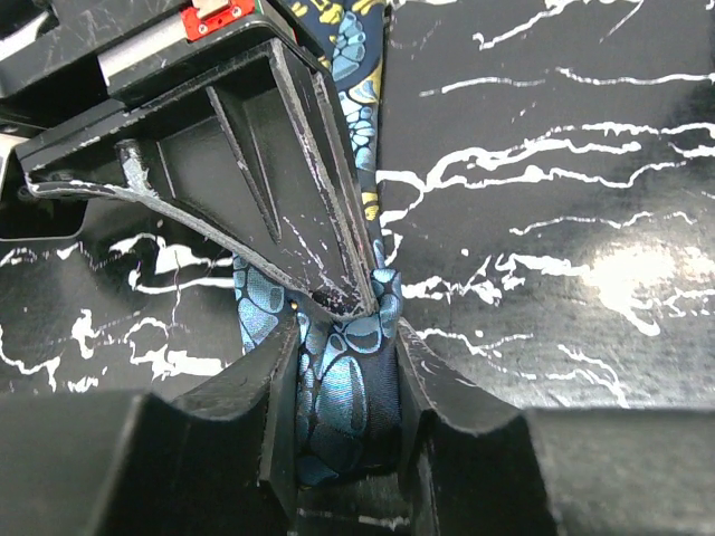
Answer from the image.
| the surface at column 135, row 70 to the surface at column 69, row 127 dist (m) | 0.036 |
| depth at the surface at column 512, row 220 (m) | 0.164 |
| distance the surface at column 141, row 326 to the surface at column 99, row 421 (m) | 0.162 |
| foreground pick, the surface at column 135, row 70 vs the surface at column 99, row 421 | surface at column 99, row 421 |
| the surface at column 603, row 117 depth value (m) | 0.175 |
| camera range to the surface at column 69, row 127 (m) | 0.132 |
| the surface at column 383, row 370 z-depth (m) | 0.128 |
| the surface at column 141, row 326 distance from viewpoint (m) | 0.180 |
